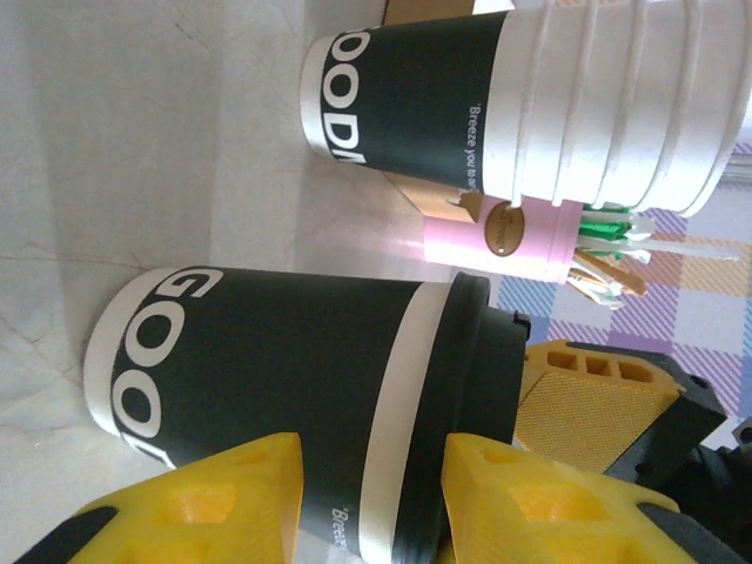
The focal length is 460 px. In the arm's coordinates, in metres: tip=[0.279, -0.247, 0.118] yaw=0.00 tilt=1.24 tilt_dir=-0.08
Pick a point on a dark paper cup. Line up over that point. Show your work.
Dark paper cup: at (209, 361)
Going straight down, the gripper lands at: (16, 357)
Error right in the image ~ 0.017 m
Error up in the image ~ -0.003 m
Image right, in the arm's axes = (cos(yaw), sin(yaw)) = (cos(0.00), sin(0.00)) = (1.000, 0.000)
Image up, in the arm's axes = (-sin(yaw), cos(yaw)) = (0.000, 1.000)
Move = error right * image right + error up * image up = 0.017 * (1.000, 0.000) + (-0.003) * (0.000, 1.000) = (0.017, -0.003) m
New position = tip + move = (0.279, -0.247) + (0.017, -0.003) = (0.296, -0.250) m
Length of the move = sqrt(0.017**2 + (-0.003)**2) = 0.017 m
Lined up before moving (within 0.02 m)? 0.017 < 0.02, so yes
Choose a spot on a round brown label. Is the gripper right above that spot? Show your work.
Round brown label: at (505, 223)
Going straight down, the gripper lands at: (16, 357)
Error right in the image ~ 0.408 m
Error up in the image ~ -0.113 m (measured parallel to the ground, though from here the point appears above the landing spot)
Image right, in the arm's axes = (cos(yaw), sin(yaw)) = (cos(0.00), sin(0.00)) = (1.000, 0.000)
Image up, in the arm's axes = (-sin(yaw), cos(yaw)) = (0.000, 1.000)
Move = error right * image right + error up * image up = 0.408 * (1.000, 0.000) + (-0.113) * (0.000, 1.000) = (0.408, -0.113) m
New position = tip + move = (0.279, -0.247) + (0.408, -0.113) = (0.687, -0.360) m
Length of the move = sqrt(0.408**2 + (-0.113)**2) = 0.423 m
Lined up (within 0.02 m)? 0.423 >= 0.02, so no
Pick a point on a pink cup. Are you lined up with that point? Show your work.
Pink cup: at (538, 232)
Going straight down, the gripper lands at: (16, 357)
Error right in the image ~ 0.405 m
Error up in the image ~ -0.117 m (measured parallel to the ground, though from here the point appears above the landing spot)
Image right, in the arm's axes = (cos(yaw), sin(yaw)) = (cos(0.00), sin(0.00)) = (1.000, 0.000)
Image up, in the arm's axes = (-sin(yaw), cos(yaw)) = (0.000, 1.000)
Move = error right * image right + error up * image up = 0.405 * (1.000, 0.000) + (-0.117) * (0.000, 1.000) = (0.405, -0.117) m
New position = tip + move = (0.279, -0.247) + (0.405, -0.117) = (0.684, -0.364) m
Length of the move = sqrt(0.405**2 + (-0.117)**2) = 0.422 m
Lined up (within 0.02 m)? 0.422 >= 0.02, so no
